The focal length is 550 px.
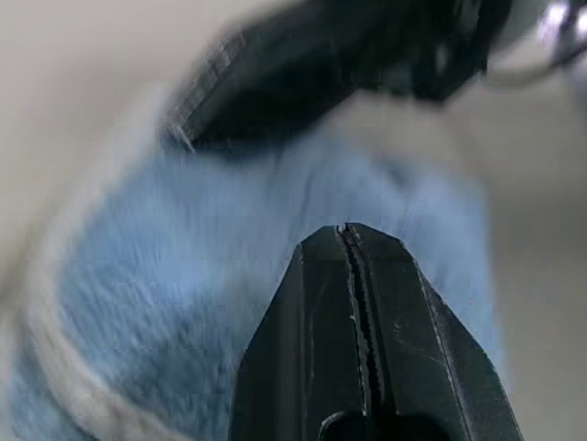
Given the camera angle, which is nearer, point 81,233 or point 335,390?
point 335,390

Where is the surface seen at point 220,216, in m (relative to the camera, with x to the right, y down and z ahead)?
(-0.018, -0.001, 0.134)

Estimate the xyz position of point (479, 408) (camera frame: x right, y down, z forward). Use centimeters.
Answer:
(2.1, 2.1, 6.2)

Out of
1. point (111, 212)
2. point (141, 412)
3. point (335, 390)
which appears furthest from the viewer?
point (111, 212)

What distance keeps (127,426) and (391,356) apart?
1.95 inches

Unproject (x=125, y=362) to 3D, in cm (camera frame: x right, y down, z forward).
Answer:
(-2.9, 2.4, 9.4)

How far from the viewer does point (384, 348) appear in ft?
0.212

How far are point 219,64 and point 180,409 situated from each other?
7.9 centimetres

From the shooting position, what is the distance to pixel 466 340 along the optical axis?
0.071 m

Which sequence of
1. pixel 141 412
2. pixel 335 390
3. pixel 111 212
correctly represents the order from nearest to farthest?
1. pixel 335 390
2. pixel 141 412
3. pixel 111 212

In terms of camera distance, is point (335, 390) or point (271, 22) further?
point (271, 22)

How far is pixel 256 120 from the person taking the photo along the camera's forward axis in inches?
5.13

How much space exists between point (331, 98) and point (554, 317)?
0.305ft

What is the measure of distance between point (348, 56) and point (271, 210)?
43 millimetres

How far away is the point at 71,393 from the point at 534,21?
14.8 cm

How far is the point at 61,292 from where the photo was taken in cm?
10.1

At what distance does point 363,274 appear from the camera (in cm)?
7.6

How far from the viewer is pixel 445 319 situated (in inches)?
2.84

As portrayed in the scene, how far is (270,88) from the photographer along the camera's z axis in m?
0.129

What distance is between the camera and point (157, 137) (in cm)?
14.5

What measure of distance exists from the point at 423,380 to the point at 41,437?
0.065 m

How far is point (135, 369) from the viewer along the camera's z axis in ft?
0.307

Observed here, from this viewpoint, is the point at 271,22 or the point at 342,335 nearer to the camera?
the point at 342,335
